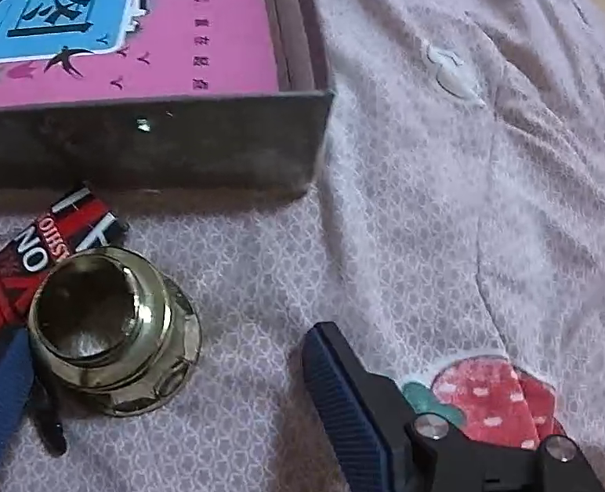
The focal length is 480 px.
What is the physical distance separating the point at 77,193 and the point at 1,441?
7.7 cm

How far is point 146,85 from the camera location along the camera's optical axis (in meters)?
0.154

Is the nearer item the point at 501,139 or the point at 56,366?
the point at 56,366

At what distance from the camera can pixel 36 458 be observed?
0.104m

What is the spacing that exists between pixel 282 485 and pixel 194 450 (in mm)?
25

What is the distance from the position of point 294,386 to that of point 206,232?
5.3 centimetres

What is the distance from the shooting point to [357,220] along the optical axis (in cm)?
14.8

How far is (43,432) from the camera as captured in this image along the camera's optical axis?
0.105m

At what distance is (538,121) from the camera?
0.193m

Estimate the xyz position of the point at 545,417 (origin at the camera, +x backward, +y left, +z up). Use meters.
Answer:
(-0.130, -0.079, -0.053)

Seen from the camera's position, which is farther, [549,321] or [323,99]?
[549,321]

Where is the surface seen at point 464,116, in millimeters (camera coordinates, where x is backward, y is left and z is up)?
(-190, -70, 52)

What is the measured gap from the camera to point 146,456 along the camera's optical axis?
0.364ft

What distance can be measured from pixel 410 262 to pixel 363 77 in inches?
2.90

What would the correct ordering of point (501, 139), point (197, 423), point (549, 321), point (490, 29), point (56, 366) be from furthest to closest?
point (490, 29), point (501, 139), point (549, 321), point (197, 423), point (56, 366)

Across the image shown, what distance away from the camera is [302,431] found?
0.120m

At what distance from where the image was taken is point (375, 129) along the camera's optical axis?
0.166 metres

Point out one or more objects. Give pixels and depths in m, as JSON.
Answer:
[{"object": "bed", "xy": [451, 206], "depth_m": 0.157}, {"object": "red packet", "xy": [19, 276], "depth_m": 0.119}, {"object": "brass fitting", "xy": [117, 339], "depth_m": 0.099}]
